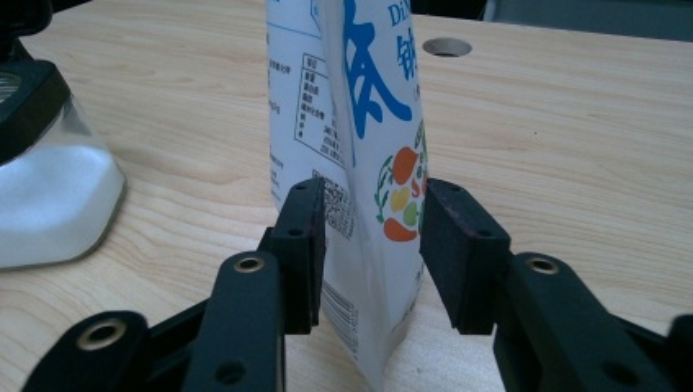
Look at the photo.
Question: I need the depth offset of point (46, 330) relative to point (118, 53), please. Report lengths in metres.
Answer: -0.230 m

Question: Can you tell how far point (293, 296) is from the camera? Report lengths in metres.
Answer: 0.075 m

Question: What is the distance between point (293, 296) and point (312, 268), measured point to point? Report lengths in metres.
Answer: 0.007 m

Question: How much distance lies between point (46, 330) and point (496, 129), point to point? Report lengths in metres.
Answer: 0.286 m

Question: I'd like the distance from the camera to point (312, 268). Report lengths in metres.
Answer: 0.075 m

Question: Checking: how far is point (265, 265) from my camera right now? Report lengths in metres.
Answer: 0.069 m

